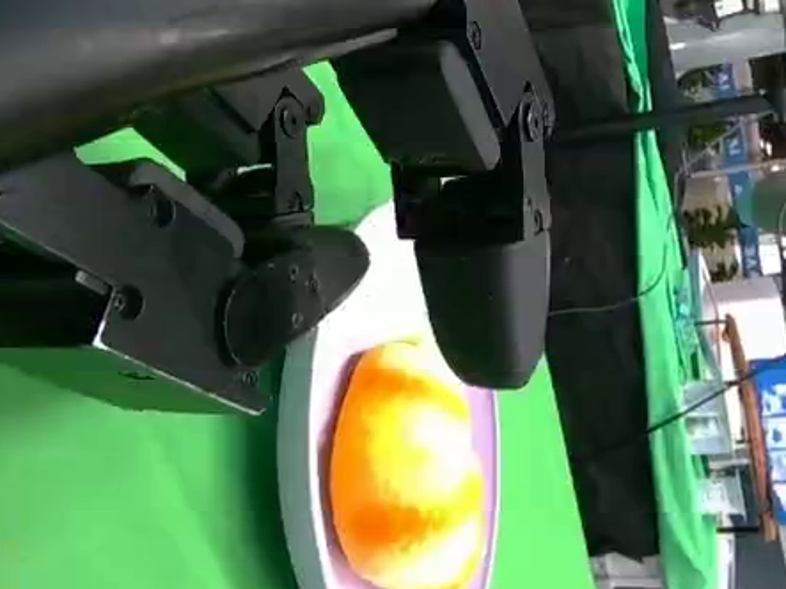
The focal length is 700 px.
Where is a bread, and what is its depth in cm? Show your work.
Pixel: (407, 483)
Opposite edges: (330, 474), (479, 468)
Span in pixels = √((479 - 330)² + (474 - 468)²) = 149 px
Physical span ≈ 5.6 cm
Depth = focal length × physical span / span in pixels = 700 × 5.6 / 149 = 26.3 cm
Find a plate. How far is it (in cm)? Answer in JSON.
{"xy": [384, 313], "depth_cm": 32.1}
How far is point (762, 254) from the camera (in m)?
5.036
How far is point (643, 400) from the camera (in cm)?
93.4
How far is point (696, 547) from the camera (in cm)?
94.4
